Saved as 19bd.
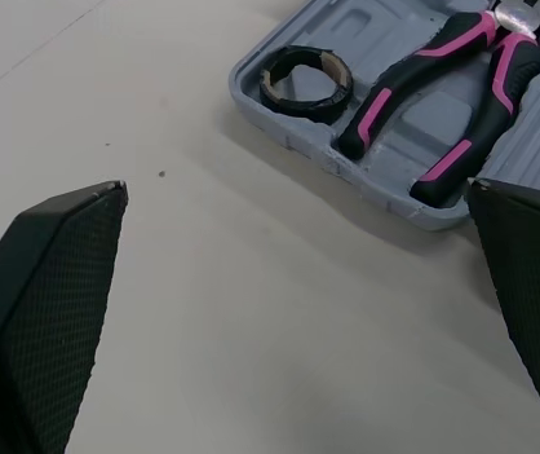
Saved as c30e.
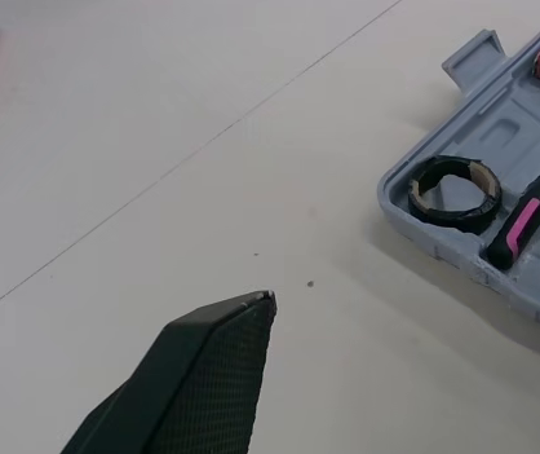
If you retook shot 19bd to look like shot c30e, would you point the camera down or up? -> Up
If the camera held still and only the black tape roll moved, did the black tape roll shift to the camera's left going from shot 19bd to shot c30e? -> No
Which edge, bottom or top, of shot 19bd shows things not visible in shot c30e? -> Bottom
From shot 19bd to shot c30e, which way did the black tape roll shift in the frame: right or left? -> Right
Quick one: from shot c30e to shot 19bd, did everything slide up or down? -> Up
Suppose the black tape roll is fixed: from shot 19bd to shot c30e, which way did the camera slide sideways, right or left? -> Left
